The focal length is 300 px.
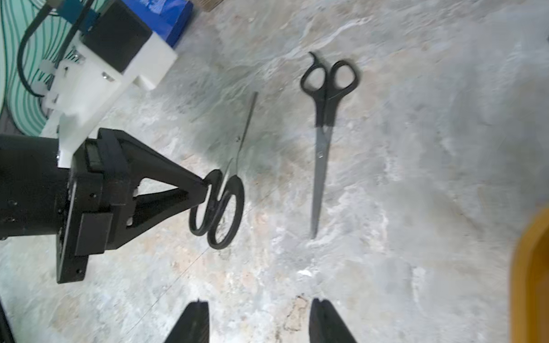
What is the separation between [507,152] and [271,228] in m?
0.178

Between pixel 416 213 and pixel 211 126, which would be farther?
pixel 211 126

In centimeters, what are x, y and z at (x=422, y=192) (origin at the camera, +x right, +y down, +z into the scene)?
(10.5, 1.3, 23.0)

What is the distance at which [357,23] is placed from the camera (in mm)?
283

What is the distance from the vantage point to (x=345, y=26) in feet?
0.946

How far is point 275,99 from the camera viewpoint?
305mm

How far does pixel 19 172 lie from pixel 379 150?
9.59 inches

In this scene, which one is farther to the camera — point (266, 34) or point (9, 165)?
point (266, 34)

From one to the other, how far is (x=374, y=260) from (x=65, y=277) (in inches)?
7.98

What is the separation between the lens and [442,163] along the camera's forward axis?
22.8 centimetres

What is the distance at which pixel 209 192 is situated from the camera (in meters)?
0.271

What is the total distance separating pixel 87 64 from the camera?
166 mm

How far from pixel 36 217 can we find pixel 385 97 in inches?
10.19

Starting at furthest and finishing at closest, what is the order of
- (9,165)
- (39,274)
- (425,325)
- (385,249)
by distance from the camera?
1. (39,274)
2. (385,249)
3. (425,325)
4. (9,165)

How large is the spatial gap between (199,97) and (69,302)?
0.288 m

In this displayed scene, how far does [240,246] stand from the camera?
28.5 centimetres

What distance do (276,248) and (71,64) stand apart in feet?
0.651

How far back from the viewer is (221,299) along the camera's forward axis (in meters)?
0.282

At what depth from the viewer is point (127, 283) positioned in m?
0.338

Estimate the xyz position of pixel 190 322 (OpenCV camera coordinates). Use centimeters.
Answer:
(-2.3, 3.8, 8.6)

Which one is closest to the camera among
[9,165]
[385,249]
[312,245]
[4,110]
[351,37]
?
[9,165]

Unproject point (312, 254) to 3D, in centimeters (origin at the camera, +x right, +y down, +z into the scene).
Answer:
(3.0, 6.1, 25.5)

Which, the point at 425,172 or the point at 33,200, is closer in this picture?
the point at 33,200
